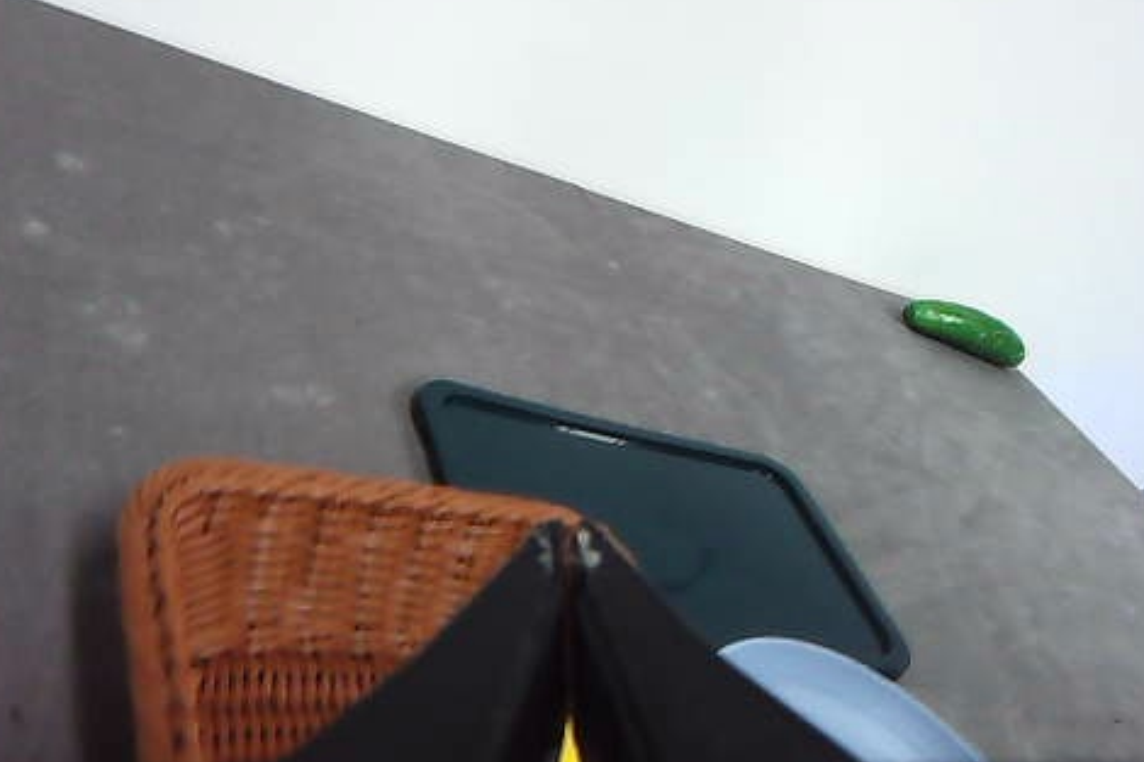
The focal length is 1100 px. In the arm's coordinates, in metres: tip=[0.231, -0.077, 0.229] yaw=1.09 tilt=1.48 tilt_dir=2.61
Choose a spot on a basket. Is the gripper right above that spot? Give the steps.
Basket: pixel (298, 604)
Where the gripper would land: below the image
Offset right in the image ≈ -0.002 m
Offset up in the image ≈ 0.193 m
Image right, in the arm's axes = (cos(yaw), sin(yaw)) = (cos(1.09), sin(1.09)) = (0.462, 0.887)
Image up, in the arm's axes = (-sin(yaw), cos(yaw)) = (-0.887, 0.462)
Move = offset right × image right + offset up × image up = -0.002 × (0.462, 0.887) + 0.193 × (-0.887, 0.462) = (-0.172, 0.087) m
Goal = tip + move = (0.231, -0.077) + (-0.172, 0.087) = (0.059, 0.010) m
Length of the move = √((-0.172)² + 0.087²) = 0.193 m
Lined up (within 0.02 m)? 0.193 ≥ 0.02, so no
